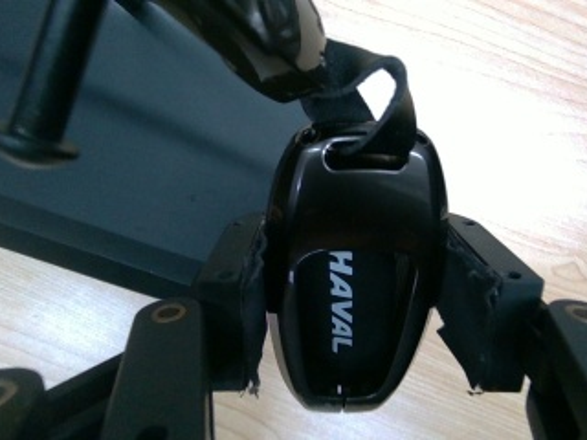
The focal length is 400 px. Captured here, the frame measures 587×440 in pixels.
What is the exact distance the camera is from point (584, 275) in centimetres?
22.4

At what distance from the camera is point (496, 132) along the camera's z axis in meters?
0.218

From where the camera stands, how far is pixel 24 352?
24.7 centimetres

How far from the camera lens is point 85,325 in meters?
0.243

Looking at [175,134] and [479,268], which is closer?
[479,268]

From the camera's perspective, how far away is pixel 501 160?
0.721ft

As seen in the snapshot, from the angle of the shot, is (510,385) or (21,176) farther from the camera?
(21,176)

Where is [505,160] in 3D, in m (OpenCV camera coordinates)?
(0.121, -0.034, 0.219)

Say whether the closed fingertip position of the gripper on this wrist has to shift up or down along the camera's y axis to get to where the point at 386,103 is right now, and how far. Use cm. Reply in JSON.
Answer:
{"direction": "up", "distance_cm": 7.4}

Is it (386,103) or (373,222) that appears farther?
(386,103)

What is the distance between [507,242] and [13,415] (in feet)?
0.771

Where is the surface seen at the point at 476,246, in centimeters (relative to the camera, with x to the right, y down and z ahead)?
(3.9, 0.6, 8.4)

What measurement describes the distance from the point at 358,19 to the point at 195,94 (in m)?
0.099

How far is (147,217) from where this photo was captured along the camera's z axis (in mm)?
233

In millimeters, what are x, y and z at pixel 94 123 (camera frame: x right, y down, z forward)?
(-112, -54, 229)

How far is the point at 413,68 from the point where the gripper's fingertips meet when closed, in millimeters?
149

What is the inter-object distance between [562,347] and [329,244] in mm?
46

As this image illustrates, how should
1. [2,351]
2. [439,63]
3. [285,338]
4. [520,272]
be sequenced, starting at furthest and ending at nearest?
[2,351] → [439,63] → [285,338] → [520,272]

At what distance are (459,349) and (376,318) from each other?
0.062 feet

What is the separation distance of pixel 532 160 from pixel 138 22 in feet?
0.763

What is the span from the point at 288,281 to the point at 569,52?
22.2 centimetres

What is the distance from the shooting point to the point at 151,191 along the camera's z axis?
23.1 cm

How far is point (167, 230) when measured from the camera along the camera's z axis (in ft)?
0.765

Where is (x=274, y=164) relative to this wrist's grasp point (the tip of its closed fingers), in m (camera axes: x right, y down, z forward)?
(-0.025, -0.040, 0.114)

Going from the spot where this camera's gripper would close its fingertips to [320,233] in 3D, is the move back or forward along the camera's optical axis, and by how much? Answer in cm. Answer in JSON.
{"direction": "back", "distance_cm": 2.4}

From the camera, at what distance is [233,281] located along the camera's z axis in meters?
0.073

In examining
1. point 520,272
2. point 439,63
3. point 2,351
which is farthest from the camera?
point 2,351
